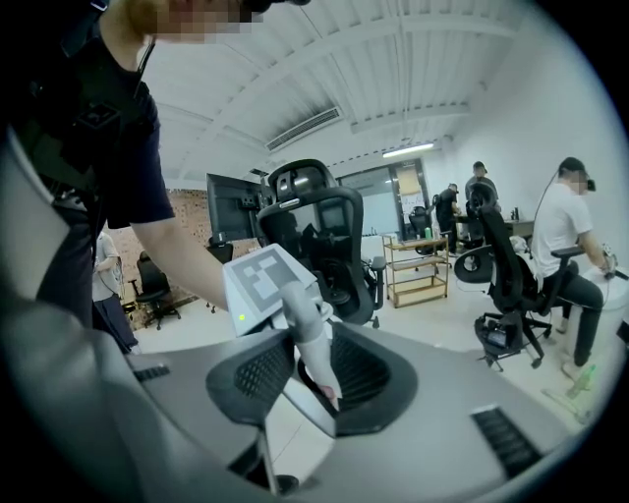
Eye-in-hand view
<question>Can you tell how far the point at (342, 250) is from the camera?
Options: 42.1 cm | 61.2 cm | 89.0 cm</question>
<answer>61.2 cm</answer>
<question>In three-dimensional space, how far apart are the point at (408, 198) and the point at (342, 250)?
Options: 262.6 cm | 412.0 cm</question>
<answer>412.0 cm</answer>
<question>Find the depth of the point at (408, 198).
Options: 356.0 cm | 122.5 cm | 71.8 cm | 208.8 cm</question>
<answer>356.0 cm</answer>
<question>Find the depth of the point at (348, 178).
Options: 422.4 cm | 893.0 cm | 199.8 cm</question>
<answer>422.4 cm</answer>
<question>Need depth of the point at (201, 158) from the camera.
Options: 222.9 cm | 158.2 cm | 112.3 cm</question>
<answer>222.9 cm</answer>
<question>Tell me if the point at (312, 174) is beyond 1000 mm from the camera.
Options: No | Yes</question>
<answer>No</answer>
